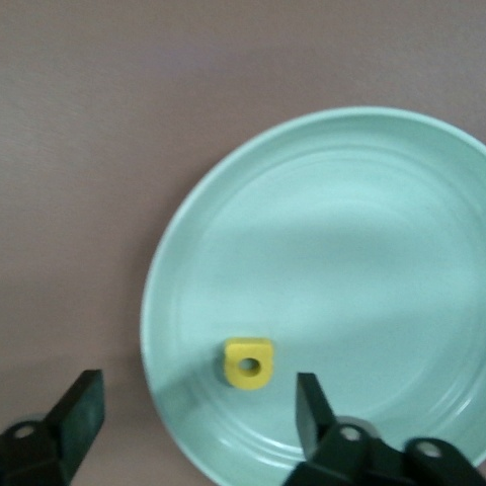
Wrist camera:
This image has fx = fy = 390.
The green plate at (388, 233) lies ahead of the gripper tips, along the gripper axis, by 0.04 meters.
Aligning the TCP with the green plate requires a shift to the right.
